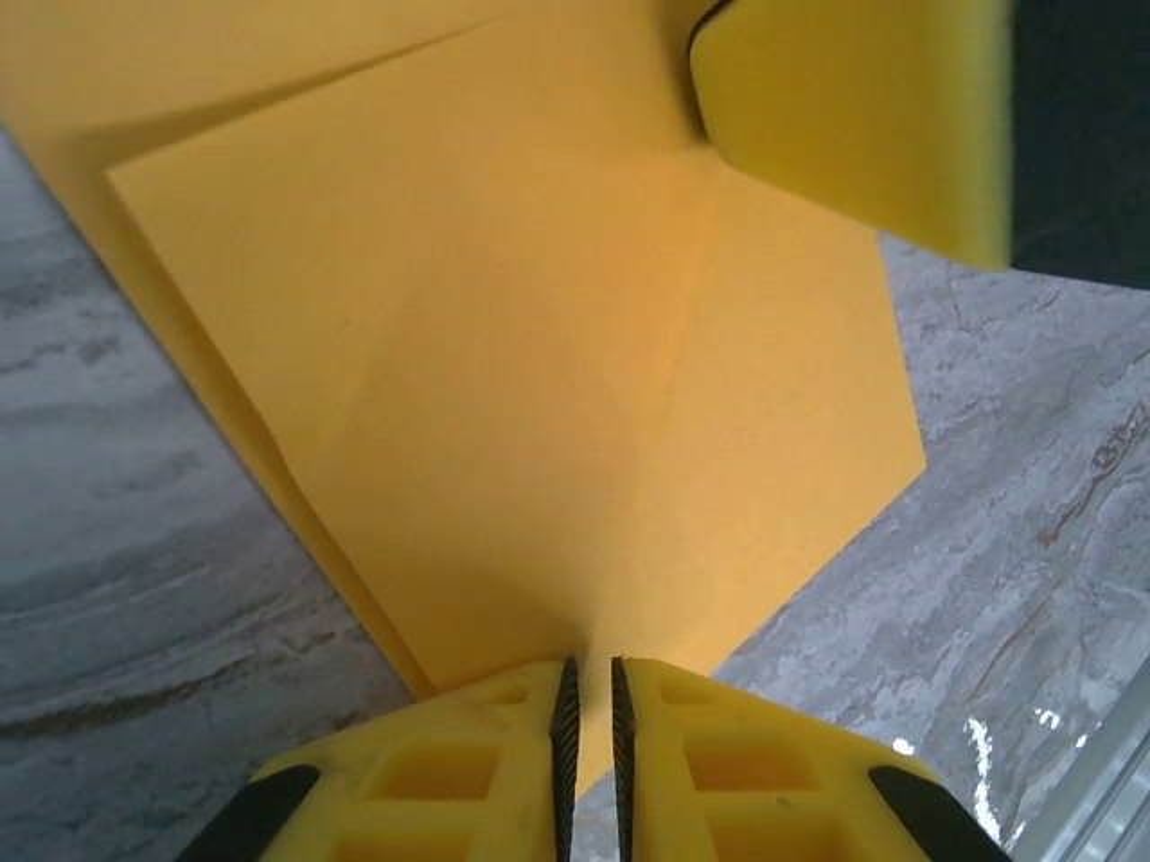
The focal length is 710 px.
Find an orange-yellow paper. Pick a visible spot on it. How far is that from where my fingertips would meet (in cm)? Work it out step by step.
Where the fingertips would meet: pixel (593, 697), depth ≈ 9.3 cm
Orange-yellow paper: pixel (561, 381), depth ≈ 8.6 cm
Forward = object depth - fingertip depth = 8.6 - 9.3 = -0.7 cm
Right of the fingertips ≈ -0.4 cm
Down from the fingertips ≈ -4.1 cm
Total distance = √(forward² + right² + down²) = √((-0.7)² + (-0.4)² + (-4.1)²) = 4.2 cm
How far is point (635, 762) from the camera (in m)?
0.064
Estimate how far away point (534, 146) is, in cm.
7.9
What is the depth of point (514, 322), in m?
0.082
